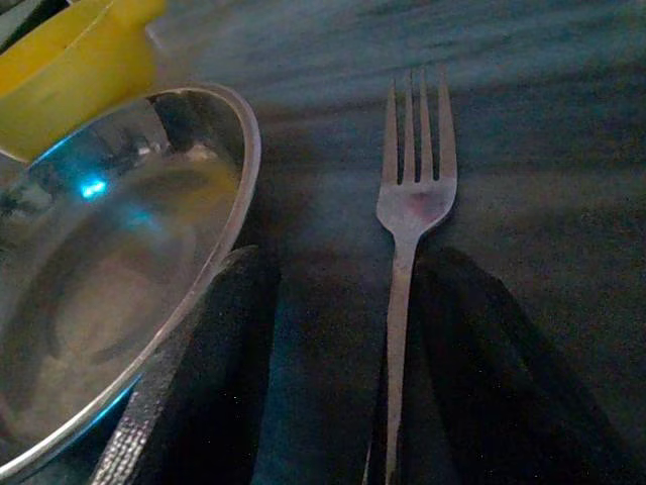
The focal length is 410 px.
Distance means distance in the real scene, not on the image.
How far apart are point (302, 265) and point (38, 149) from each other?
0.167 metres

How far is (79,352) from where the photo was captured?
149 mm

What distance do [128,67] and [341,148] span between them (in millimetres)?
133

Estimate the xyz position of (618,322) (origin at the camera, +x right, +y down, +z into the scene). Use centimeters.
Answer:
(5.9, 1.7, 8.0)

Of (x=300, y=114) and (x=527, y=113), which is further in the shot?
(x=300, y=114)

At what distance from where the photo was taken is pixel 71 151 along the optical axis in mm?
188

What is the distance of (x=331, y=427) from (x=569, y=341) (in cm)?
5.3

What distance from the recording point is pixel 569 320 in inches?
3.30

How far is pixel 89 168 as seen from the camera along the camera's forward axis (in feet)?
0.621

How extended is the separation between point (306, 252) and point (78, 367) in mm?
93

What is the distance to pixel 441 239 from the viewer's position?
4.27 inches

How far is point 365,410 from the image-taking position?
8.8cm

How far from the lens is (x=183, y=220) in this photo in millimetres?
165

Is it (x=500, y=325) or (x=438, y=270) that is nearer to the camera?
(x=500, y=325)

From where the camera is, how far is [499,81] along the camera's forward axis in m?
0.135

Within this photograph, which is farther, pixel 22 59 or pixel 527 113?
pixel 22 59

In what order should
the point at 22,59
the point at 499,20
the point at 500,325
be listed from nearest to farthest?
the point at 500,325 → the point at 499,20 → the point at 22,59

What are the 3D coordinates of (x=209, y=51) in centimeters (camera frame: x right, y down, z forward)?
(-7.1, -11.8, 25.8)

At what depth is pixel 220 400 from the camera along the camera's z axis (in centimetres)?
6.3

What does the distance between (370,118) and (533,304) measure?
0.294 feet

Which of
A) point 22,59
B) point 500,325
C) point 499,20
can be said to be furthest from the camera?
point 22,59

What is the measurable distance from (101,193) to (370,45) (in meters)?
0.141

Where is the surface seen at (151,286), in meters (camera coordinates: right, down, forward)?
(-0.065, 0.019, 0.155)
